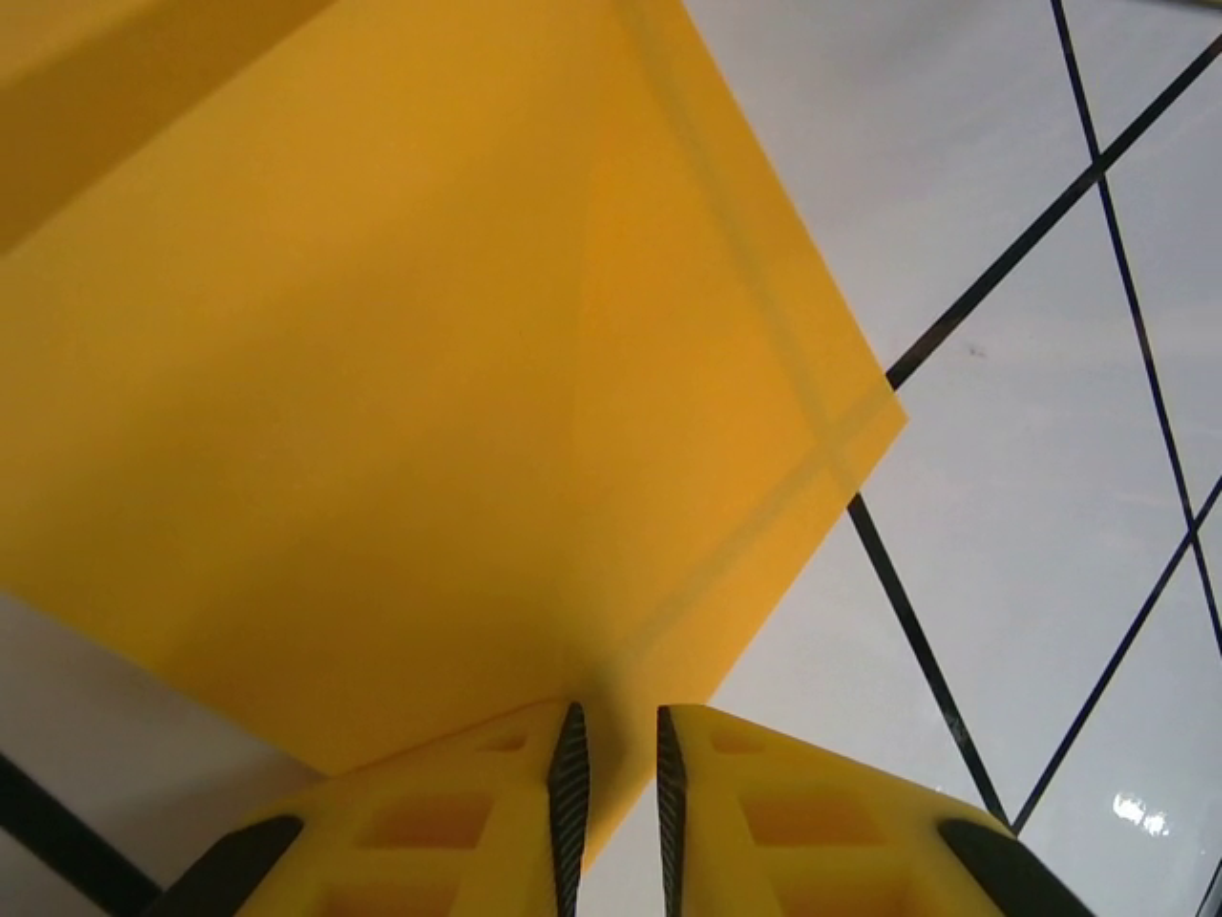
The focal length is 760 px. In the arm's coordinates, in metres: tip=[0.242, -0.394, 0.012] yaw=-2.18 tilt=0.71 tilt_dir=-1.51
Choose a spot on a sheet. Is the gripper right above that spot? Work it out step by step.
Sheet: pixel (440, 383)
Spot straight below the gripper: (598, 726)
Offset right in the image ≈ -0.021 m
Offset up in the image ≈ 0.044 m
Image right, in the arm's axes = (cos(yaw), sin(yaw)) = (cos(-2.18), sin(-2.18)) = (-0.572, -0.820)
Image up, in the arm's axes = (-sin(yaw), cos(yaw)) = (0.820, -0.572)
Move = offset right × image right + offset up × image up = -0.021 × (-0.572, -0.820) + 0.044 × (0.820, -0.572) = (0.048, -0.008) m
Goal = tip + move = (0.242, -0.394) + (0.048, -0.008) = (0.290, -0.402) m
Length of the move = √(0.048² + (-0.008)²) = 0.049 m
Lined up (within 0.02 m)? 0.049 ≥ 0.02, so no
